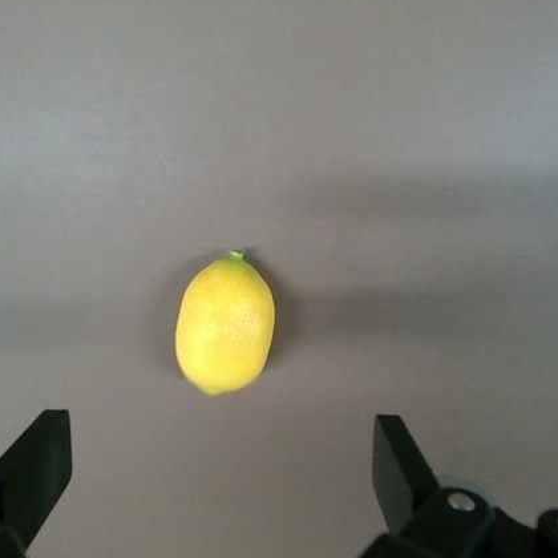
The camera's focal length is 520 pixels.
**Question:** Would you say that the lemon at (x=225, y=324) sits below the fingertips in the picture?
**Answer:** nope

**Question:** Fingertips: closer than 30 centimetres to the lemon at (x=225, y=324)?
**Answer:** yep

